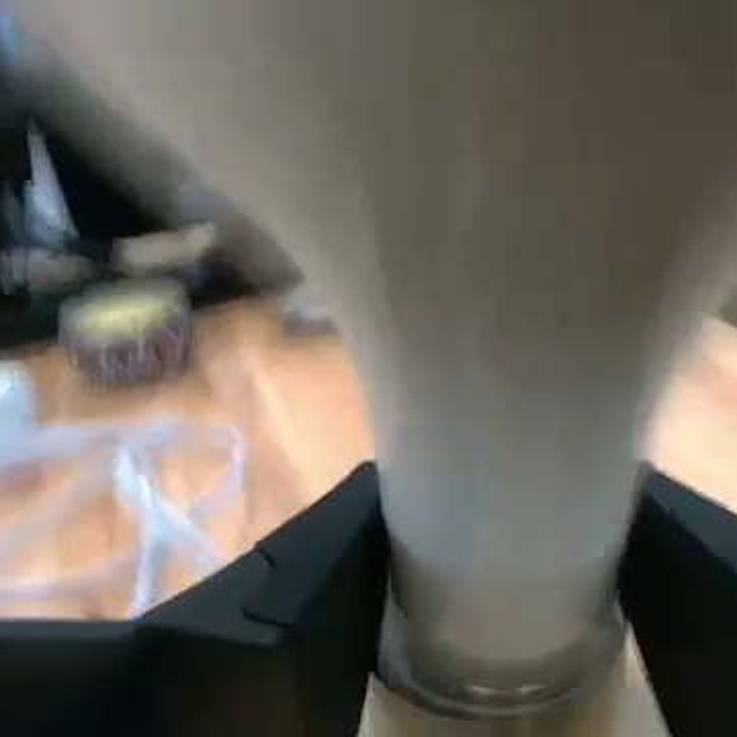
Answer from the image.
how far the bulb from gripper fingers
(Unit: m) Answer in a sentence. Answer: From the fingertips, the distance to the bulb comes to 0.069 meters.
